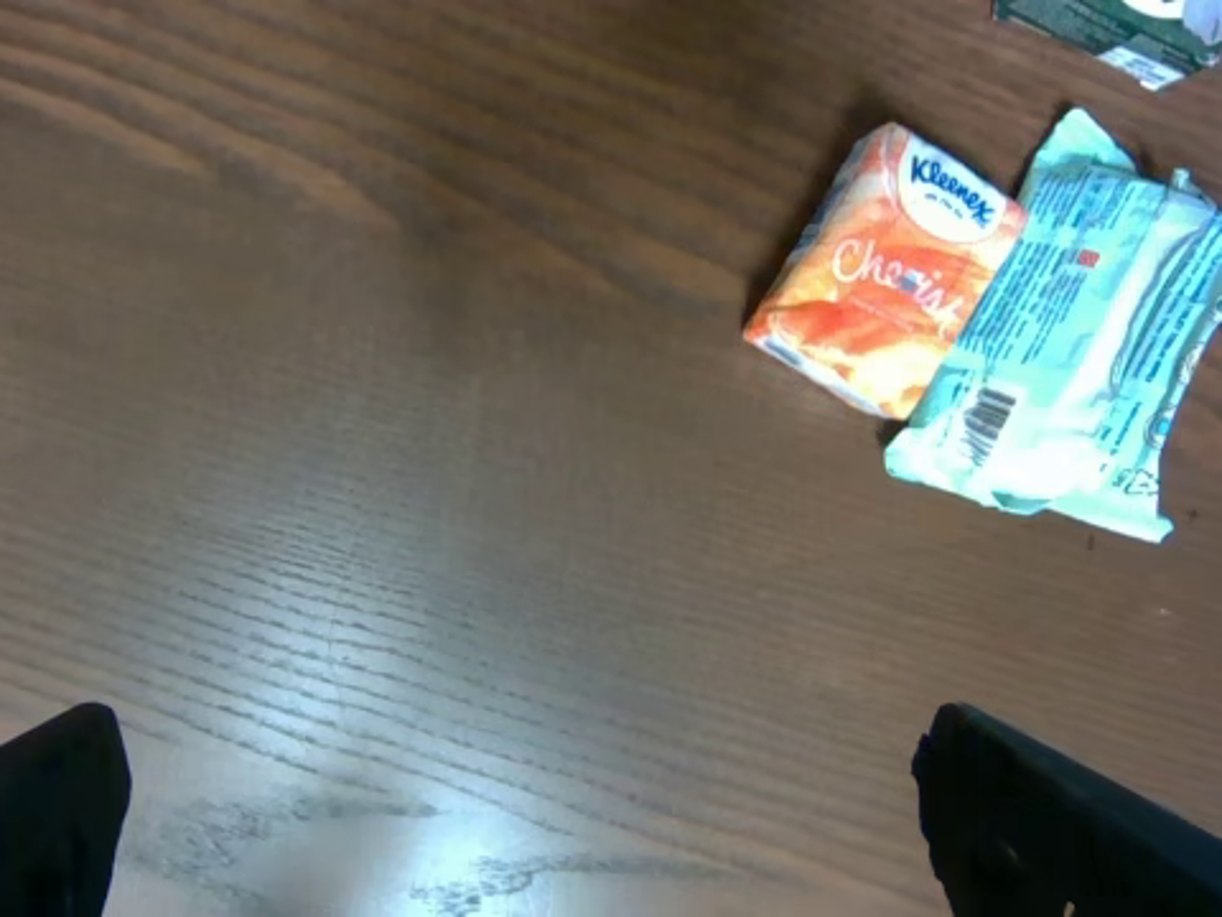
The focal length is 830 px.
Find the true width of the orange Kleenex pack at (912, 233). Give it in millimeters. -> roughly 54 mm
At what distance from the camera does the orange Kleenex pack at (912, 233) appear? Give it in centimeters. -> roughly 24 cm
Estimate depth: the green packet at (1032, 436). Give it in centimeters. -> roughly 25 cm
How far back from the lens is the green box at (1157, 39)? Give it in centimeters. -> roughly 25 cm
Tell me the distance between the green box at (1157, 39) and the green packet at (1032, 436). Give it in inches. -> roughly 5 in
